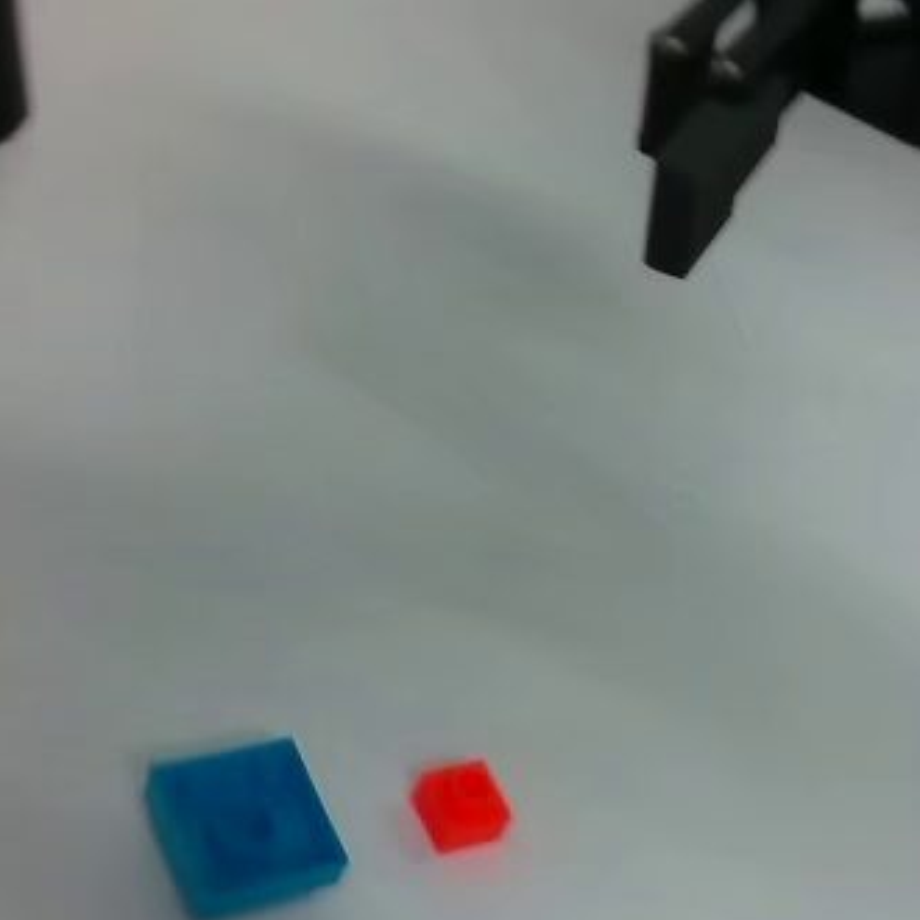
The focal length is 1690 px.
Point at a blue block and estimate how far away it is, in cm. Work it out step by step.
Position in the image: (241, 823)
Edges: (162, 852), (318, 800)
Apparent size = √((318 - 162)² + (852 - 800)²) = 164 px
True size ≈ 3.3 cm
Distance = focal length × true size / apparent size = 1690 × 3.3 / 164 = 34.0 cm
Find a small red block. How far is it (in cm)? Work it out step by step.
Position in the image: (458, 801)
Edges: (442, 766), (480, 844)
Apparent size = √((480 - 442)² + (844 - 766)²) = 87 px
True size ≈ 1.8 cm
Distance = focal length × true size / apparent size = 1690 × 1.8 / 87 = 35.0 cm
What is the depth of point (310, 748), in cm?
36.9
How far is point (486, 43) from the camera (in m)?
0.571
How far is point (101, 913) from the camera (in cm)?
32.9
